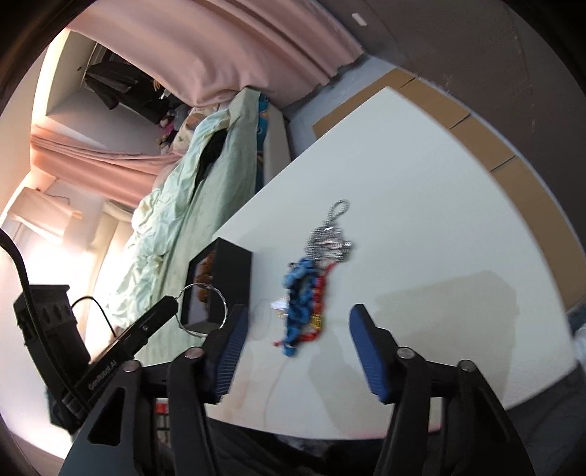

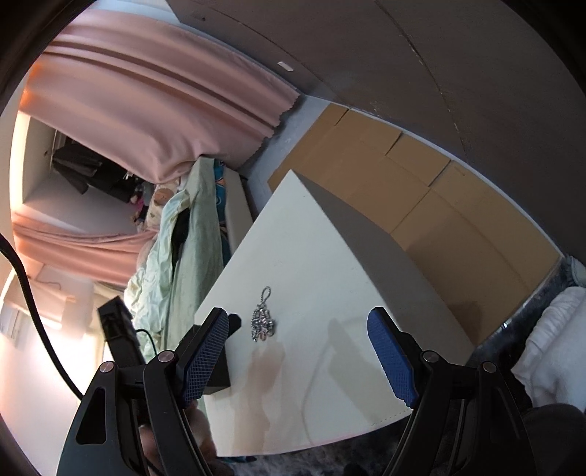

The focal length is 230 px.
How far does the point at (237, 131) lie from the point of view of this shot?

About 1.485 m.

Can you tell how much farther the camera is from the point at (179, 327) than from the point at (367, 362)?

About 0.486 m.

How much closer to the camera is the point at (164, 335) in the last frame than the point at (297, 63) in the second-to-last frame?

0.363 m.

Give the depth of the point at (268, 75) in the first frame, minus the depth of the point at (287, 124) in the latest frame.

-0.351 m.

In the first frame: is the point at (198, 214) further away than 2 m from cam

Nope.

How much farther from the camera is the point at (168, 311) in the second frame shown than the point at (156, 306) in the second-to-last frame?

0.665 m.

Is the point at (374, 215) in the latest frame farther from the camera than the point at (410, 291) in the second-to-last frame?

Yep.

